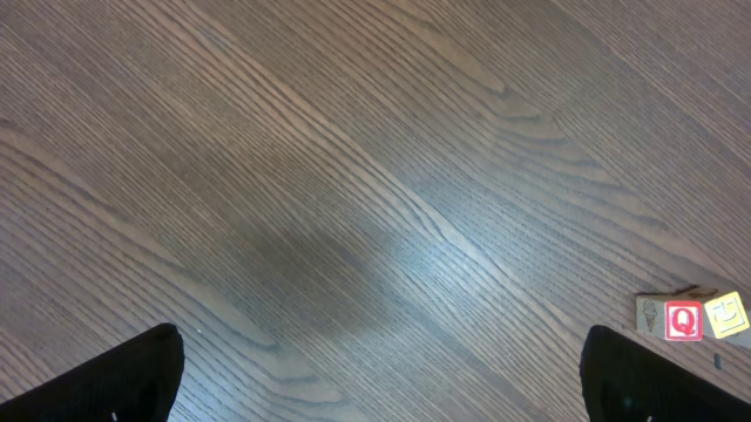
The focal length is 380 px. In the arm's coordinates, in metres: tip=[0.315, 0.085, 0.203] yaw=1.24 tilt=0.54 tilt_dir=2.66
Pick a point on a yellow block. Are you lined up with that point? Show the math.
Yellow block: at (723, 308)
Spot straight below the gripper: (351, 275)
Gap right in the image ≈ 0.288 m
Gap up in the image ≈ -0.022 m
Image right, in the arm's axes = (cos(yaw), sin(yaw)) = (cos(1.24), sin(1.24)) = (0.325, 0.946)
Image up, in the arm's axes = (-sin(yaw), cos(yaw)) = (-0.946, 0.325)
Move = gap right × image right + gap up × image up = 0.288 × (0.325, 0.946) + (-0.022) × (-0.946, 0.325) = (0.114, 0.265) m
Goal = tip + move = (0.315, 0.085) + (0.114, 0.265) = (0.429, 0.350) m
Length of the move = √(0.114² + 0.265²) = 0.288 m
Lined up (within 0.02 m)? 0.288 ≥ 0.02, so no
